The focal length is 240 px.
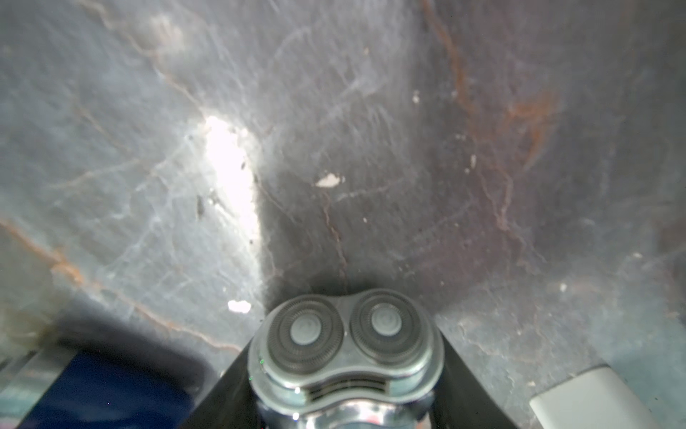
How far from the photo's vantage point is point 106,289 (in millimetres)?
83

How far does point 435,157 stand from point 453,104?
14 mm

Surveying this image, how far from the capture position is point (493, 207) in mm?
78

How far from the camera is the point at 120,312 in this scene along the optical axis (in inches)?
3.47

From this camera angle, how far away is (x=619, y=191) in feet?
0.258

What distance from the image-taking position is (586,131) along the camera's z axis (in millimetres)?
68

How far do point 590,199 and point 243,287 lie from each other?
0.401 ft

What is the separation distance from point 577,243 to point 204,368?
0.161m

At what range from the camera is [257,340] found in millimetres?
73

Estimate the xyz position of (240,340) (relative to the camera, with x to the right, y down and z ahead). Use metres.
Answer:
(-0.044, 0.052, 0.100)

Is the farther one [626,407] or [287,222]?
[626,407]

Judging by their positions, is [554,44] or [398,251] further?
[398,251]

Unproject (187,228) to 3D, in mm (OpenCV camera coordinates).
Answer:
(-49, 6, 74)

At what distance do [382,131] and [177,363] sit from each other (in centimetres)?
12.5

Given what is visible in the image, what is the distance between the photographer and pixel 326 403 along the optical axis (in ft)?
0.201

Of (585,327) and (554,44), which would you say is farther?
(585,327)

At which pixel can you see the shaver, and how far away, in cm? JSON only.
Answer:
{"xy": [345, 334], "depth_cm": 6.8}

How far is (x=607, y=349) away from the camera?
0.126 m
